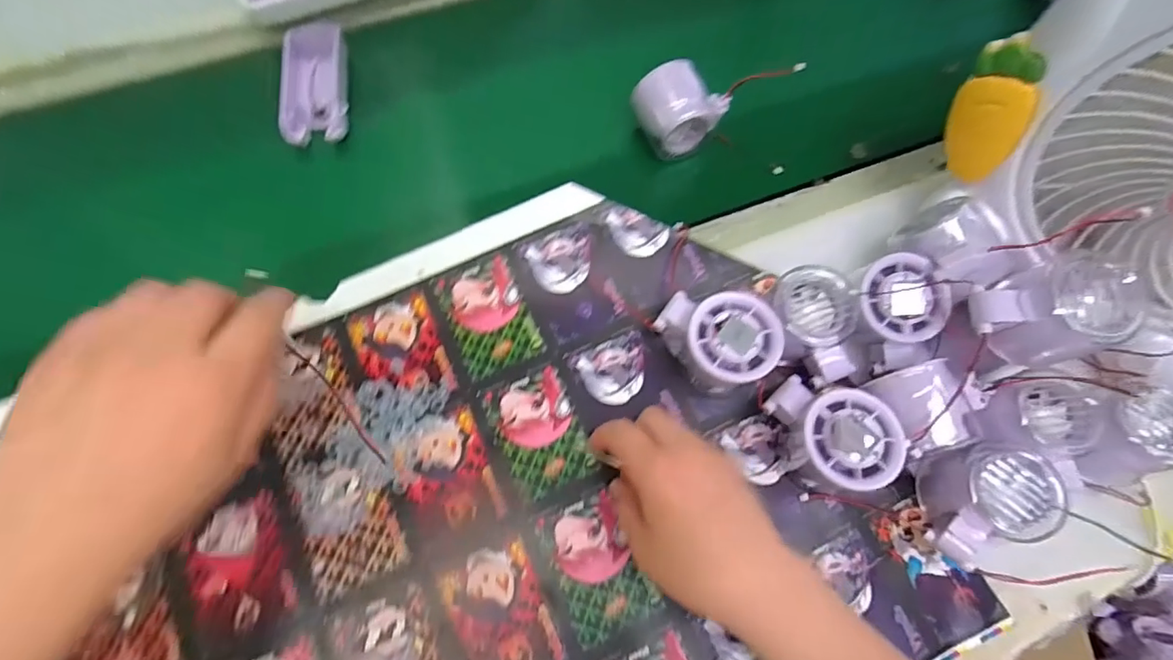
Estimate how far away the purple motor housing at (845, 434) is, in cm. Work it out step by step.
Opposite edges: (766, 411), (894, 412)
Physical span ≈ 8.2 cm
Apparent span = √((894 - 766)² + (412 - 411)²) = 128 px
Focal length ≈ 530 px
Distance from the camera = focal length × physical span / apparent span = 530 × 8.2 / 128 = 34.0 cm
